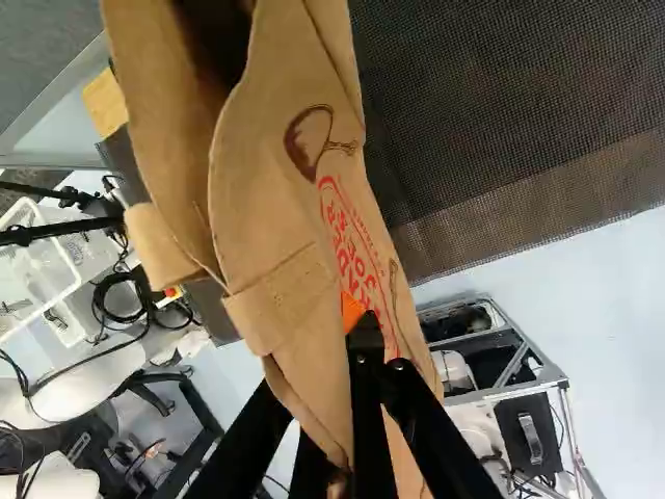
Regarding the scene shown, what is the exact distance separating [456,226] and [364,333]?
14.30 inches

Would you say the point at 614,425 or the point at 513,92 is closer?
the point at 513,92

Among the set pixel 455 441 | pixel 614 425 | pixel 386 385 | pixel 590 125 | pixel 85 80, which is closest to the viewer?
pixel 455 441

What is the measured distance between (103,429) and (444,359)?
1.567 metres

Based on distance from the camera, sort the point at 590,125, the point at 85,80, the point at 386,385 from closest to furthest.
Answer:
the point at 386,385, the point at 590,125, the point at 85,80

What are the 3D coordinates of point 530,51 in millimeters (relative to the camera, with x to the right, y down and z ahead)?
(276, -303, 351)

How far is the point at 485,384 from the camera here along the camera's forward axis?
74.2cm

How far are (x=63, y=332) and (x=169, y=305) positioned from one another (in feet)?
1.097

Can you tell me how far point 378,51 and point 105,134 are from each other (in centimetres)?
56.3

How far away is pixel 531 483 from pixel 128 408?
2.424m

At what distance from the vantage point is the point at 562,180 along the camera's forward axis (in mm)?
392

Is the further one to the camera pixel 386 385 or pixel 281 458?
pixel 281 458

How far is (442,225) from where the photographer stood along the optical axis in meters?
0.443

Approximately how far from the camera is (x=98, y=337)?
76.9 cm

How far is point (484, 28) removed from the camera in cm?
35.3

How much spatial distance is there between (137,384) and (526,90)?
84.16 inches

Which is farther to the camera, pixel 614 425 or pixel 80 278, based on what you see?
pixel 614 425

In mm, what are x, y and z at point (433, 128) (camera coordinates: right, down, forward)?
(149, -213, 402)

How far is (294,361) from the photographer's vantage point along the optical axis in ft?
0.319

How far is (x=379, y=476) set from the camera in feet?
0.263

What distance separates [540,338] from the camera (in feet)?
3.700

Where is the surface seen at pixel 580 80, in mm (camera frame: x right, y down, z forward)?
(351, -263, 350)

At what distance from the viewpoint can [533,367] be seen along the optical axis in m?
0.693
